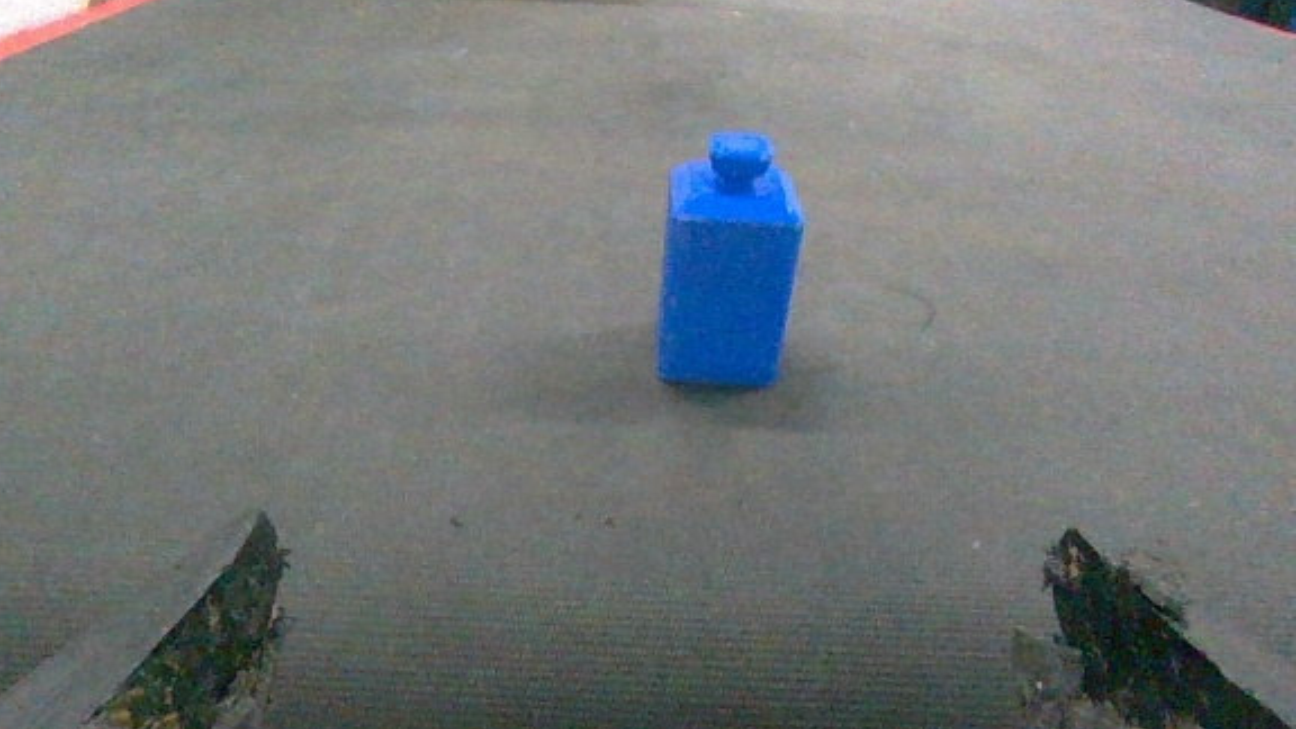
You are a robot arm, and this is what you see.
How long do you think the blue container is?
3.6 in.
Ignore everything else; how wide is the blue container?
1.8 in.
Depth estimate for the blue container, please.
12.5 in.
